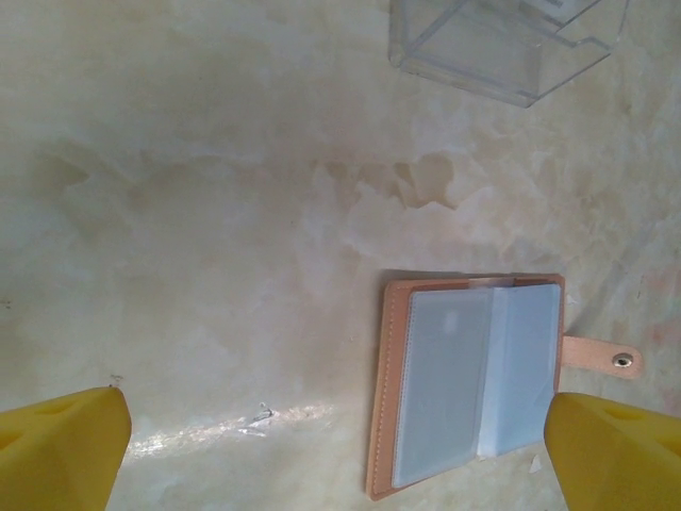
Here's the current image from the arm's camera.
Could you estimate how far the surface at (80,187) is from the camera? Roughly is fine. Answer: 0.12 metres
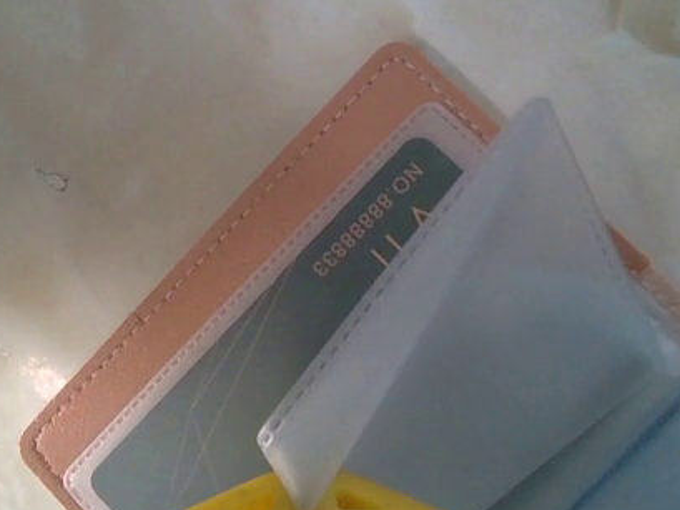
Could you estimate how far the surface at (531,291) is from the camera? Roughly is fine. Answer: 0.11 metres
